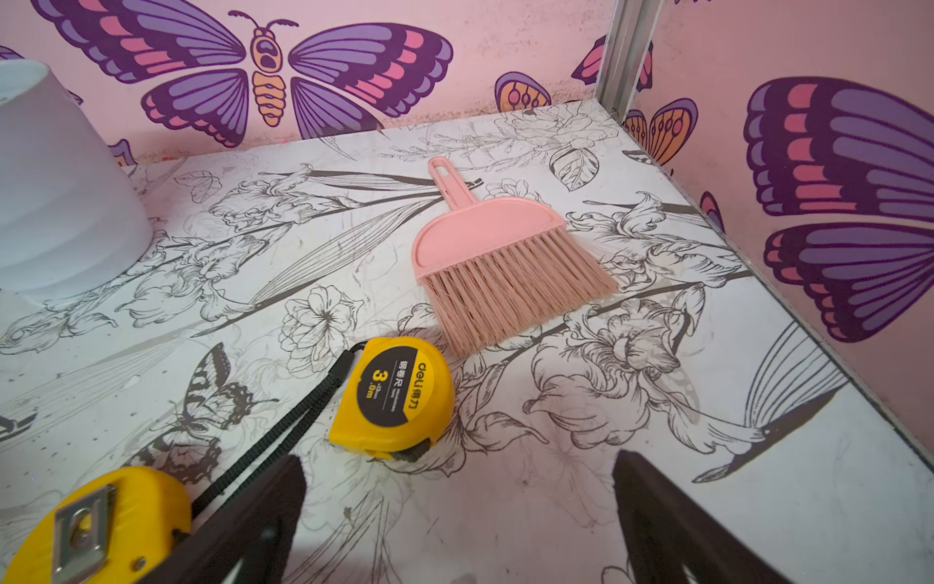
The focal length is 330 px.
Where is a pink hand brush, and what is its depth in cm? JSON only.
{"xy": [504, 272], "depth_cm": 22.5}
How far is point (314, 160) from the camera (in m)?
0.343
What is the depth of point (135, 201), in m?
0.263
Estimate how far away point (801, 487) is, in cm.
14.9
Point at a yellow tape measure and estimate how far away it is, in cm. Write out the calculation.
Pixel: (397, 404)
Edge pixels: (349, 381), (450, 418)
Span in the image = √((450 − 349)² + (418 − 381)²) = 108 px
Physical span ≈ 5.4 cm
Distance from the camera = focal length × physical span / span in the image = 330 × 5.4 / 108 = 16.5 cm
